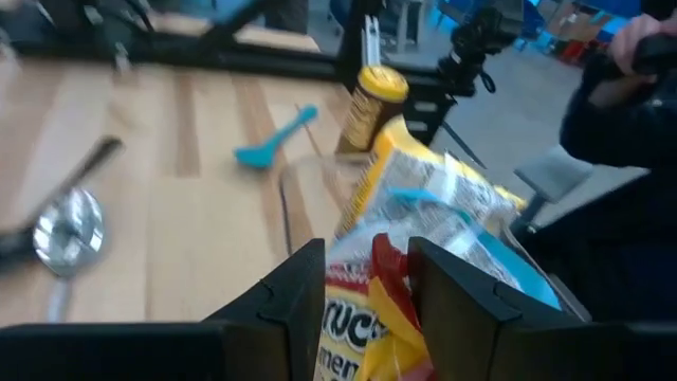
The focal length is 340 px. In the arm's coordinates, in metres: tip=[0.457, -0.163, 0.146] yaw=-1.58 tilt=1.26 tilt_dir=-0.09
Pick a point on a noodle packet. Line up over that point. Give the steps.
Noodle packet: pixel (423, 223)
Where the gripper would land: below the picture
Offset right in the picture ≈ 0.034 m
Offset up in the picture ≈ 0.042 m
Picture right, in the arm's axes = (cos(yaw), sin(yaw)) = (cos(-1.58), sin(-1.58)) = (-0.009, -1.000)
Picture up, in the arm's axes = (-sin(yaw), cos(yaw)) = (1.000, -0.009)
Move = offset right × picture right + offset up × picture up = 0.034 × (-0.009, -1.000) + 0.042 × (1.000, -0.009) = (0.042, -0.034) m
New position = tip + move = (0.457, -0.163) + (0.042, -0.034) = (0.499, -0.197) m
Length of the move = √(0.042² + (-0.034)²) = 0.054 m
Lined up to begin with (within 0.02 m)? 0.054 ≥ 0.02, so no
